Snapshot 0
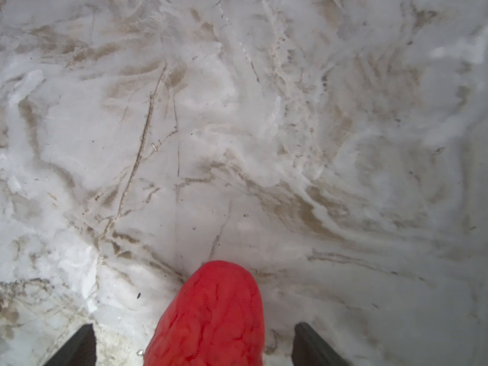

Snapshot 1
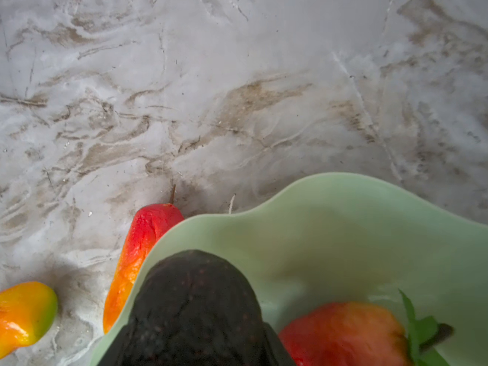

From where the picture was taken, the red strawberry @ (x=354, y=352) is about twelve centimetres away.
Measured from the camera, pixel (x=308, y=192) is eleven centimetres away.
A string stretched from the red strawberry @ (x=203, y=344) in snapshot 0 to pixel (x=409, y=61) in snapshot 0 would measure seventeen centimetres.
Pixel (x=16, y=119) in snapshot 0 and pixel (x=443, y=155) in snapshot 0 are twenty-five centimetres apart.
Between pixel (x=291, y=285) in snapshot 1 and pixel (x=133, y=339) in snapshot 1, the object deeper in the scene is pixel (x=291, y=285) in snapshot 1.
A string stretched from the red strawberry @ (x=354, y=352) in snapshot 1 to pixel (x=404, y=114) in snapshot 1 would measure thirteen centimetres.
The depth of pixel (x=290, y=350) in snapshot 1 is thirteen centimetres.
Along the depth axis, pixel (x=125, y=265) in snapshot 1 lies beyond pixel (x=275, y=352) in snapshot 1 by six centimetres.
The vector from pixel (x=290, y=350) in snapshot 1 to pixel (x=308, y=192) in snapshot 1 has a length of eight centimetres.
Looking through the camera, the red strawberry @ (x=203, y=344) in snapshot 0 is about nine centimetres away.
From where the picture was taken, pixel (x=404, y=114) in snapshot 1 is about eighteen centimetres away.
